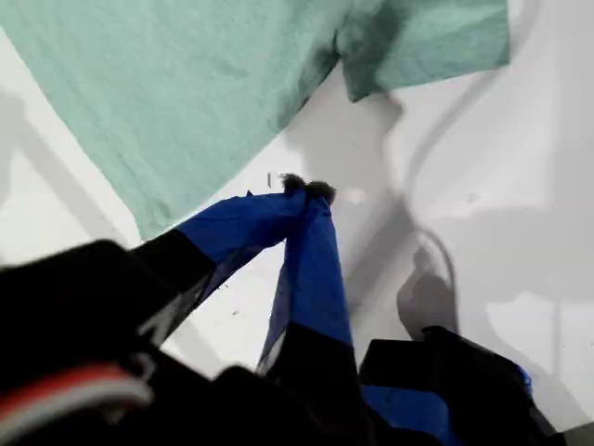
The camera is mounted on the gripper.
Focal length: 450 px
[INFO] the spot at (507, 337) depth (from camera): 27 centimeters
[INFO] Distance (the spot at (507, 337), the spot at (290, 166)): 16 centimeters
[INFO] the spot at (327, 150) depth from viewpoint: 26 centimeters
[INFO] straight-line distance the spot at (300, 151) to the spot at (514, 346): 17 centimeters
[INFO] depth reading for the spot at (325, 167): 27 centimeters
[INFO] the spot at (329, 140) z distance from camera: 26 centimeters
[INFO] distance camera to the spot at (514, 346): 27 centimeters
